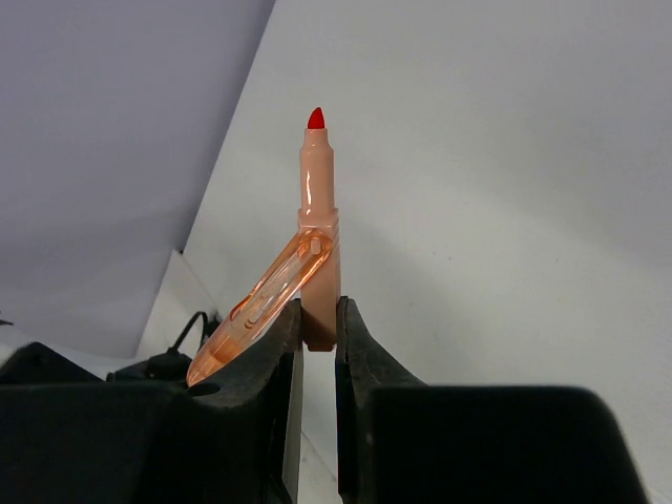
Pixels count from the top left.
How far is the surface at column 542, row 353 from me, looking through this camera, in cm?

28.2 cm

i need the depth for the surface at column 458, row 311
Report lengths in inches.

13.0 in

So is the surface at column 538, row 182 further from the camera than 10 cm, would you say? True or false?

True

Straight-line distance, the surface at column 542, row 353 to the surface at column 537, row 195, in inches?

4.4 in

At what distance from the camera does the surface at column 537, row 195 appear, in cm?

29.7 cm

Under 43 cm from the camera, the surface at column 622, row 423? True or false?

True

